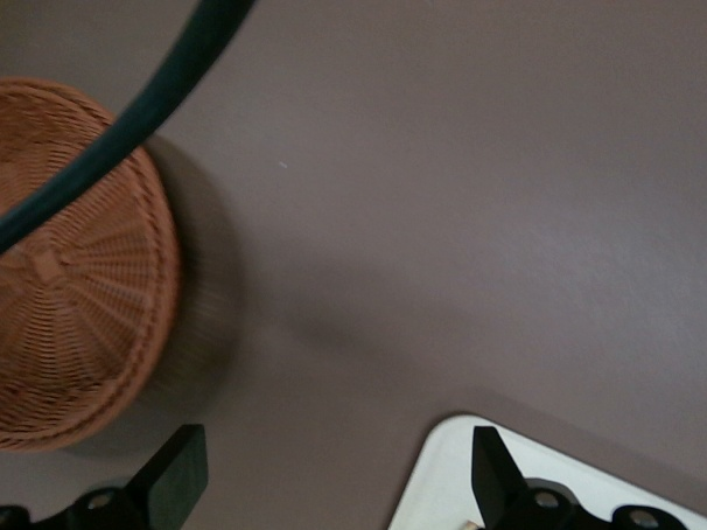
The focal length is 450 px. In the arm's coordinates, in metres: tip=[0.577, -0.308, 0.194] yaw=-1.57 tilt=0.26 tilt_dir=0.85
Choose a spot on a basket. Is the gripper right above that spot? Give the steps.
Basket: pixel (70, 304)
Where the gripper would land: (407, 354)
Offset right in the picture ≈ -0.288 m
Offset up in the picture ≈ 0.042 m
Picture right, in the arm's axes = (cos(yaw), sin(yaw)) = (cos(-1.57), sin(-1.57)) = (0.001, -1.000)
Picture up, in the arm's axes = (-sin(yaw), cos(yaw)) = (1.000, 0.001)
Move = offset right × picture right + offset up × picture up = -0.288 × (0.001, -1.000) + 0.042 × (1.000, 0.001) = (0.042, 0.288) m
Target = tip + move = (0.577, -0.308) + (0.042, 0.288) = (0.619, -0.020) m
Length of the move = √(0.042² + 0.288²) = 0.291 m
Lined up (within 0.02 m)? 0.291 ≥ 0.02, so no
